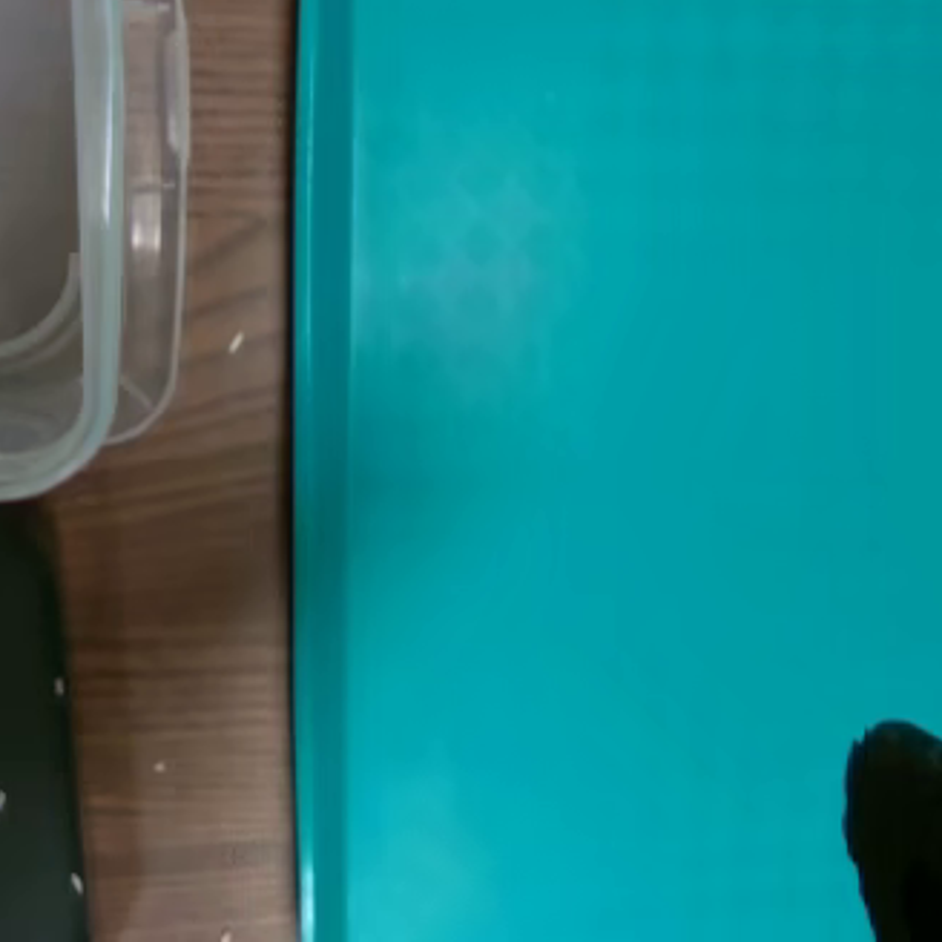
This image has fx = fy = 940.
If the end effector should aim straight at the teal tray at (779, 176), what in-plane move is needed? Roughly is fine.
11 cm to the right, then 2 cm up

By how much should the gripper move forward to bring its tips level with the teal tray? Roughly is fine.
22 cm

